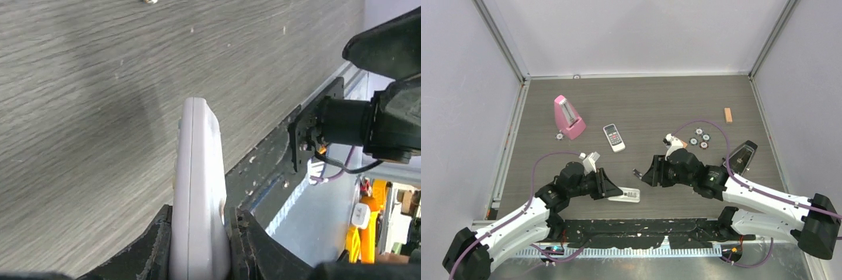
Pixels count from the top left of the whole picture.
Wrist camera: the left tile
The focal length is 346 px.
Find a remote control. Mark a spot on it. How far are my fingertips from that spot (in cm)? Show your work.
Where the fingertips would meet: at (206, 213), depth ≈ 14.9 cm
Remote control: at (198, 170), depth ≈ 14.0 cm
Forward = object depth − fingertip depth = 14.0 − 14.9 = -0.9 cm
Right of the fingertips ≈ -0.3 cm
Down from the fingertips ≈ -1.8 cm
Total distance = √(forward² + right² + down²) = √((-0.9)² + (-0.3)² + (-1.8)²) = 2.0 cm
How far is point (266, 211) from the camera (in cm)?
39.9
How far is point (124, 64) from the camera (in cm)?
20.1
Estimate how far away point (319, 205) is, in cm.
57.9
